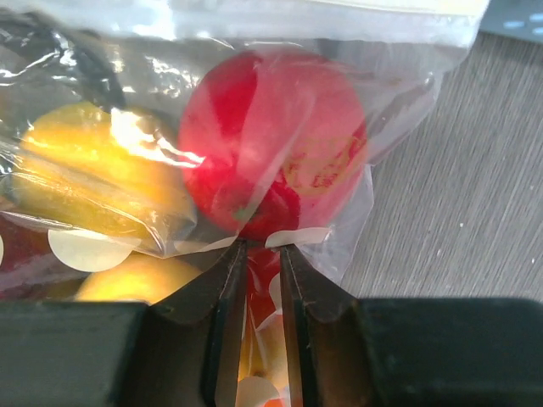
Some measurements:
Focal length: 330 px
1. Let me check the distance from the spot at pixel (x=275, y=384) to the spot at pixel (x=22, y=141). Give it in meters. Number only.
0.160
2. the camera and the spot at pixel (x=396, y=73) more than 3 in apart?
Yes
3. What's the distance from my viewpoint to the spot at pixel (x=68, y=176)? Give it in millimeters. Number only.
152
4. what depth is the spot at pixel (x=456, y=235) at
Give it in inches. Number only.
8.2
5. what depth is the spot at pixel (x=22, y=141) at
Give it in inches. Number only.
6.0
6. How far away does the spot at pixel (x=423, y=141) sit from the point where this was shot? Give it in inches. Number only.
7.5
